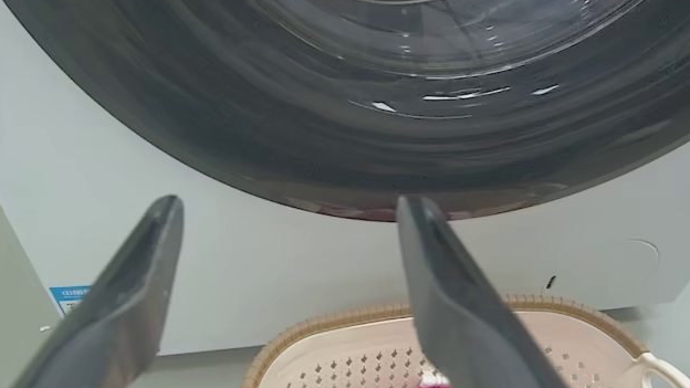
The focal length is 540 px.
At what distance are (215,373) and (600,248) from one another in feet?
1.24

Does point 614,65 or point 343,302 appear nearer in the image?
point 614,65

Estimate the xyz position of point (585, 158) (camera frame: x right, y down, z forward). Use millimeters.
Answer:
(156, -23, 366)

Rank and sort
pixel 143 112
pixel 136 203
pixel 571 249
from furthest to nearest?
pixel 571 249 > pixel 136 203 > pixel 143 112

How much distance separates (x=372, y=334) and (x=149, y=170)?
0.680 feet

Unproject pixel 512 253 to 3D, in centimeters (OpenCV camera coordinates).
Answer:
(14.2, 5.1, 47.3)

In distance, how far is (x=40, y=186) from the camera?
0.35 m

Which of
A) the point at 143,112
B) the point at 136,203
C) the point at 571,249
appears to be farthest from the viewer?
the point at 571,249

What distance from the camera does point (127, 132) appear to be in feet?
1.09

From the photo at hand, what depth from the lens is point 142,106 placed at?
296mm

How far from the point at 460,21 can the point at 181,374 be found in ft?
1.36

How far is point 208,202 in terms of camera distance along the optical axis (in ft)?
1.25

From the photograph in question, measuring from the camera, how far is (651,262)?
0.52 meters

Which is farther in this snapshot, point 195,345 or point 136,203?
point 195,345

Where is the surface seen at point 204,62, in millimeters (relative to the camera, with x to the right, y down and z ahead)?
(-78, -74, 294)

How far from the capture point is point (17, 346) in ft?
1.75

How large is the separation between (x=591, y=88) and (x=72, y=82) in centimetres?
31.7

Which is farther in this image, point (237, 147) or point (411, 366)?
point (411, 366)

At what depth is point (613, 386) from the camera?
41.7 centimetres

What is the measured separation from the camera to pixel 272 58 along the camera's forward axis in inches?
12.16

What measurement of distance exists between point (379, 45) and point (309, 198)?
10.5cm

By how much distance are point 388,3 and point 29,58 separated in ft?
0.71

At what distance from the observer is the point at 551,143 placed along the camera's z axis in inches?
14.07
